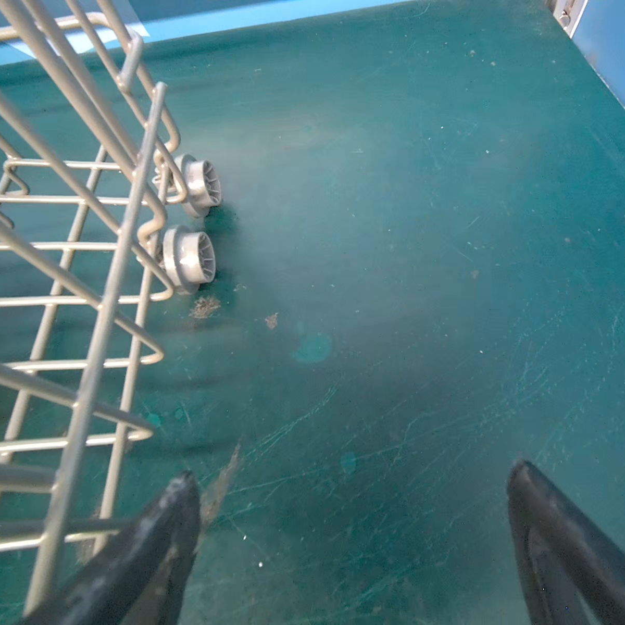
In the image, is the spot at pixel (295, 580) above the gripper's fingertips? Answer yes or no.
No.

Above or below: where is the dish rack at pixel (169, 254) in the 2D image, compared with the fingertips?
The dish rack at pixel (169, 254) appears above the fingertips in the 2D image.

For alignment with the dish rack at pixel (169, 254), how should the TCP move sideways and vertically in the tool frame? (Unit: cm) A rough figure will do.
Jog 9 cm to the left and 2 cm up.

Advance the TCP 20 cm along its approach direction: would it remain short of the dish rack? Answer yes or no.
no

